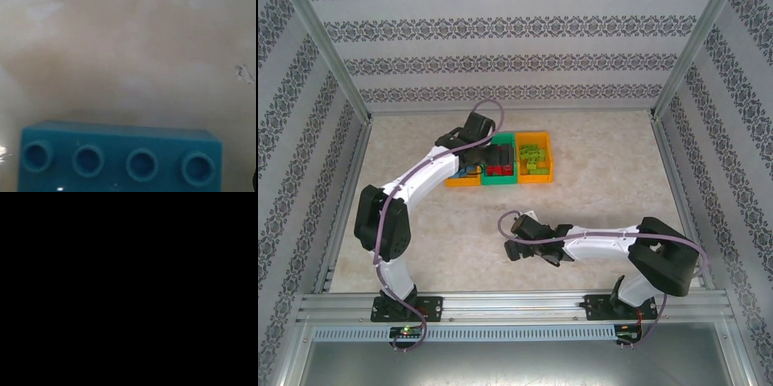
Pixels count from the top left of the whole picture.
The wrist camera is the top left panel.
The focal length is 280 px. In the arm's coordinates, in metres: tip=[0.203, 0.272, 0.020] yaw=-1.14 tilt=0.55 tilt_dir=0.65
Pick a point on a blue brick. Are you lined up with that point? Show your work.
Blue brick: at (120, 181)
Going straight down, the gripper lands at: (120, 172)
Error right in the picture ≈ 0.001 m
Error up in the picture ≈ 0.000 m
Picture right, in the arm's axes = (cos(yaw), sin(yaw)) = (cos(-1.14), sin(-1.14)) = (0.418, -0.909)
Picture up, in the arm's axes = (-sin(yaw), cos(yaw)) = (0.909, 0.418)
Move = error right × picture right + error up × picture up = 0.001 × (0.418, -0.909) + 0.000 × (0.909, 0.418) = (0.000, -0.001) m
Target = tip + move = (0.203, 0.272) + (0.000, -0.001) = (0.203, 0.271) m
Distance to move = √(0.000² + (-0.001)²) = 0.001 m
Lined up (within 0.02 m)? 0.001 < 0.02, so yes
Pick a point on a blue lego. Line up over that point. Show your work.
Blue lego: at (118, 145)
Going straight down, the gripper lands at: (120, 172)
Error right in the picture ≈ 0.001 m
Error up in the picture ≈ 0.011 m
Picture right, in the arm's axes = (cos(yaw), sin(yaw)) = (cos(-1.14), sin(-1.14)) = (0.418, -0.909)
Picture up, in the arm's axes = (-sin(yaw), cos(yaw)) = (0.909, 0.418)
Move = error right × picture right + error up × picture up = 0.001 × (0.418, -0.909) + 0.011 × (0.909, 0.418) = (0.010, 0.004) m
Target = tip + move = (0.203, 0.272) + (0.010, 0.004) = (0.213, 0.276) m
Distance to move = √(0.010² + 0.004²) = 0.011 m
Lined up before the move (within 0.02 m)? 0.011 < 0.02, so yes
